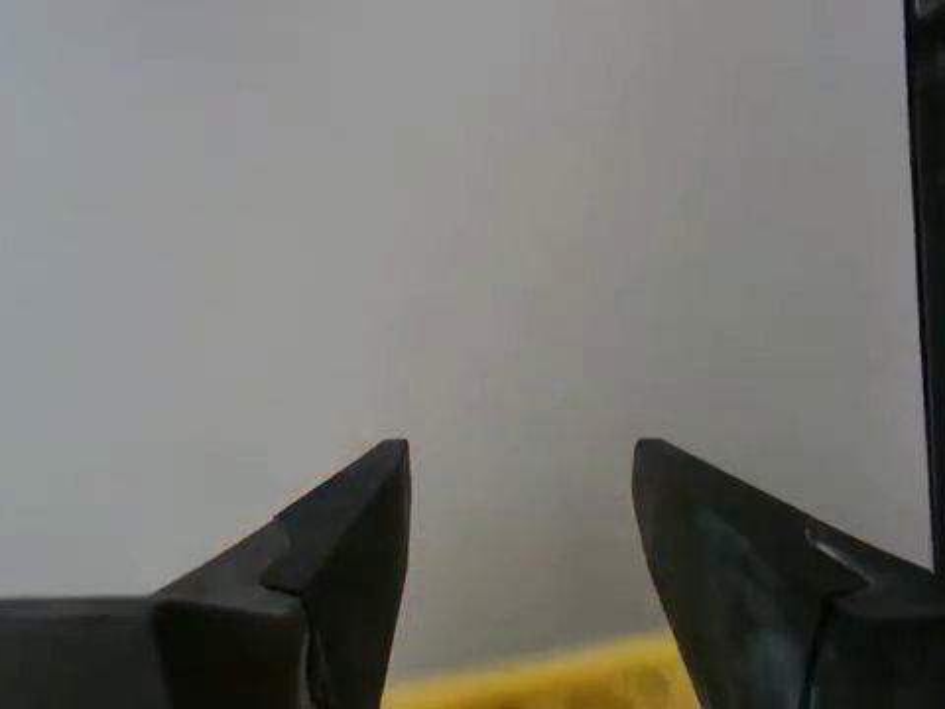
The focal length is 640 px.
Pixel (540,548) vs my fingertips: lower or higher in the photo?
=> lower
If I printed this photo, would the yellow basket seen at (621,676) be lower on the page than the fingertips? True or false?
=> true
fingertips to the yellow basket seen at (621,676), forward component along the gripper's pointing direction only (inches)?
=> about 0.9 in
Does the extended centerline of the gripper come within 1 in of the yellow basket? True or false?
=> false
